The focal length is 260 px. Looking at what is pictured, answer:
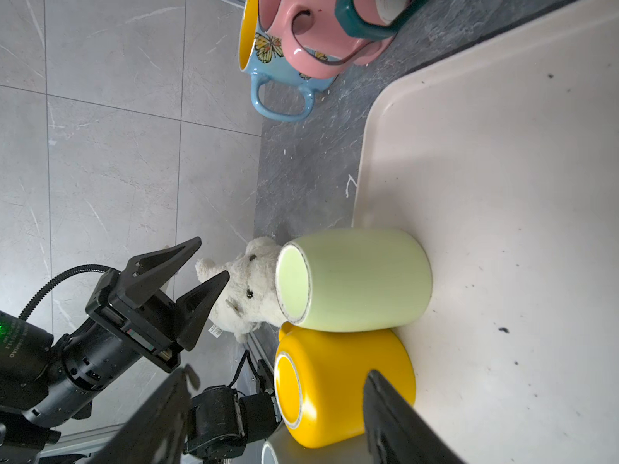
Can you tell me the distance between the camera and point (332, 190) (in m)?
0.34

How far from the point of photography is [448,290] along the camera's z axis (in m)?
0.21

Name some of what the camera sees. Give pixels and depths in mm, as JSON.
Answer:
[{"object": "yellow mug", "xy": [339, 386], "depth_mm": 193}, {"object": "light green mug", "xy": [359, 279], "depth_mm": 188}]

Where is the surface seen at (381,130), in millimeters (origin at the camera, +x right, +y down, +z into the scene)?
(68, -93, 266)

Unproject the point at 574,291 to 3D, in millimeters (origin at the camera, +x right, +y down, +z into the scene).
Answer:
(132, 28, 151)

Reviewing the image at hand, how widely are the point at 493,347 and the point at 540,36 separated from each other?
170mm

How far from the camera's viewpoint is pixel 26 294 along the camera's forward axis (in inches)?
18.82

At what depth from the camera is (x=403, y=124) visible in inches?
9.62

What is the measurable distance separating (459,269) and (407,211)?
60 mm

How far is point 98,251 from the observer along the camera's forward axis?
0.53 m

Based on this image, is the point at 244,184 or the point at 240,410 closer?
the point at 240,410

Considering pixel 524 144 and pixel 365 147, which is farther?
pixel 365 147

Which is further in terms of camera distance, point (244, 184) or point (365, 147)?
point (244, 184)

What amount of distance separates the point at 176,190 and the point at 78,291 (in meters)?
0.31

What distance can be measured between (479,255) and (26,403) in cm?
35.6

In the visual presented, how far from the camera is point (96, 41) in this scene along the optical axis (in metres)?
0.48

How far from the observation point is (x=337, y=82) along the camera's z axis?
1.116 feet

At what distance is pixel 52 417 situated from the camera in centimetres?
19.9
